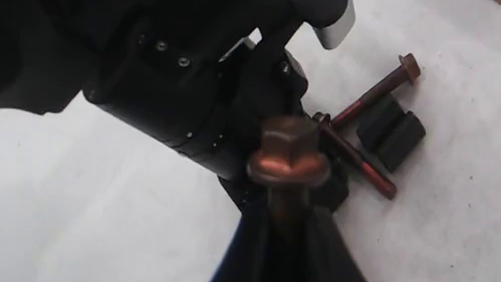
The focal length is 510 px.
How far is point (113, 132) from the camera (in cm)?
39.6
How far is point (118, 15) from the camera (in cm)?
18.5
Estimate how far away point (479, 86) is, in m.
0.33
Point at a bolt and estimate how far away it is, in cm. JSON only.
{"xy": [408, 72], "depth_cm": 33.3}
